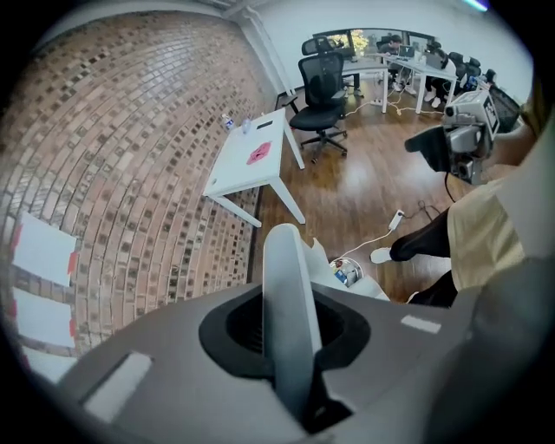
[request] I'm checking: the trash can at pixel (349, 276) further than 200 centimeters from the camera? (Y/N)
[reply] N
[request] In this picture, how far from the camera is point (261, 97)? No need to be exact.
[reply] From the lens, point (261, 97) is about 73 inches away.
